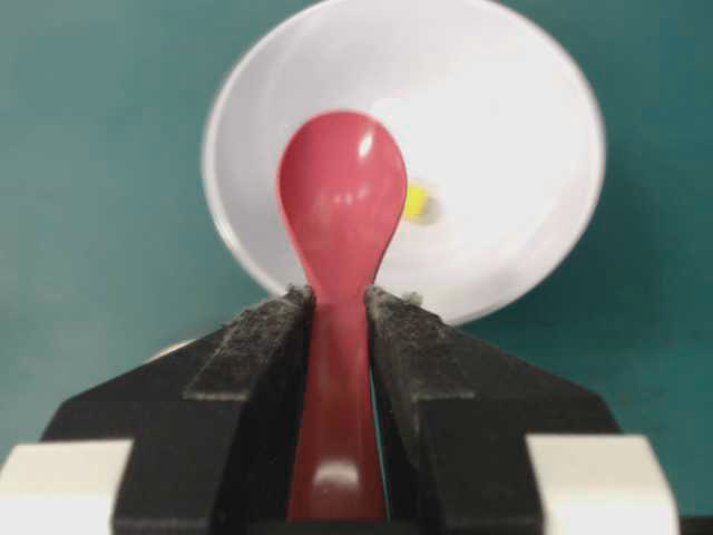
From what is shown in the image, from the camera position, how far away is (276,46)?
310 mm

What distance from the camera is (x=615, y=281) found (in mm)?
334

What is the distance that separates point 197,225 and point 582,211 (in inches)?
6.98

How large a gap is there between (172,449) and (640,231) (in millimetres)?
310

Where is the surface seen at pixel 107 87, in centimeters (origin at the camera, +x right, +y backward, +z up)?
(-12.8, -37.9, 10.0)

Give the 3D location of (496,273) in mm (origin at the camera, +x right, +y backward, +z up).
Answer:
(58, -292, 2)

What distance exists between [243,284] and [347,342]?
20.4cm

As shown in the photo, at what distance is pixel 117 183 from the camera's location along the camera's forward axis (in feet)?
1.17

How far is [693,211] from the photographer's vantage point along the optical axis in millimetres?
346

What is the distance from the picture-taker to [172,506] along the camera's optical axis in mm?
76

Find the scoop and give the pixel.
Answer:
(341,201)

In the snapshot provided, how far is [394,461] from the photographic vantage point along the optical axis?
11.2 cm

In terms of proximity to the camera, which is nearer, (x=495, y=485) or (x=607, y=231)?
(x=495, y=485)

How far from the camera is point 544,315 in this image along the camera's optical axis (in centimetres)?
32.8

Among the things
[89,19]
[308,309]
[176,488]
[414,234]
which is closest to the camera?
[176,488]

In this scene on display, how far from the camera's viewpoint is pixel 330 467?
0.387 ft

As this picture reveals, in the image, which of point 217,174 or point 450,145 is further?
point 450,145

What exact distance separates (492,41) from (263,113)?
0.345 ft

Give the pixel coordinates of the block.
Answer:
(417, 202)
